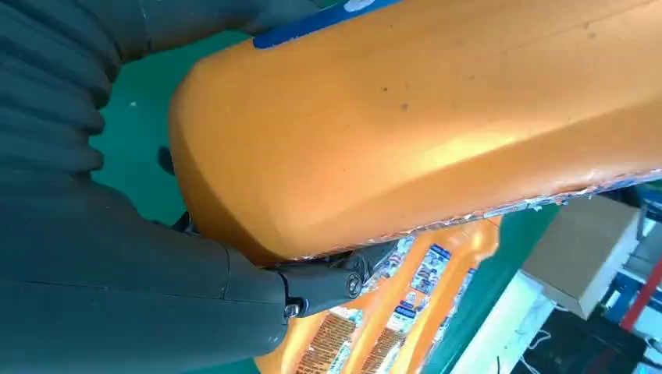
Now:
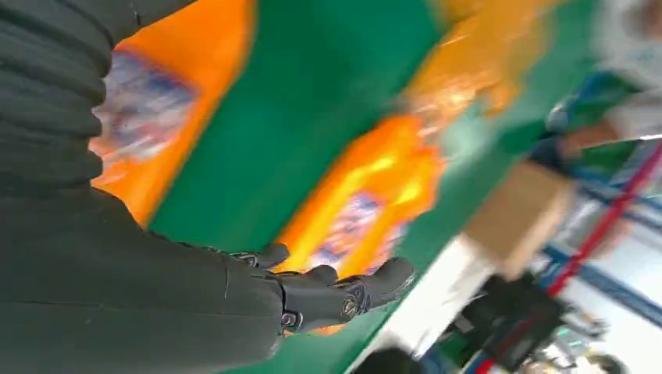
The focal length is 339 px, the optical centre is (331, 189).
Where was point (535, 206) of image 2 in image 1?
[606, 236]
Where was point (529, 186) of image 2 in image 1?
[595, 216]
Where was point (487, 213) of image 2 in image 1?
[551, 247]
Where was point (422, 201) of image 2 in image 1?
[492, 246]
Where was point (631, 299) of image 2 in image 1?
out of view
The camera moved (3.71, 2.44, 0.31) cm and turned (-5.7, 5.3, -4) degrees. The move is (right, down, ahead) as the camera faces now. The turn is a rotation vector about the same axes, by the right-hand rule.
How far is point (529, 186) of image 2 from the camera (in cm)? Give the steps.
Match in image 1: (595, 216)
Lens distortion: small
Without the rotation = (595, 216) rotated by (5.7, -5.3, 4) degrees = (546, 198)
Disparity in x = 546 - 529 = 17 px
Pixels from centre = 546 - 331 = 215 px
Depth = (focal length · move right - pixels from centre · move ahead) / disparity = (339 · 3.71 - 215 · 0.31) / 17 = (1257.69 - 66.65) / 17 = 1191.04 / 17 = 70.1 cm
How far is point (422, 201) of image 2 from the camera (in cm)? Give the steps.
Match in image 1: (492, 246)
Lens distortion: small
Without the rotation = (492, 246) rotated by (5.7, -5.3, 4) degrees = (450, 220)
Disparity in x = 450 - 422 = 28 px
Pixels from centre = 450 - 331 = 119 px
Depth = (focal length · move right - pixels from centre · move ahead) / disparity = (339 · 3.71 - 119 · 0.31) / 28 = (1257.69 - 36.89) / 28 = 1220.8 / 28 = 43.6 cm
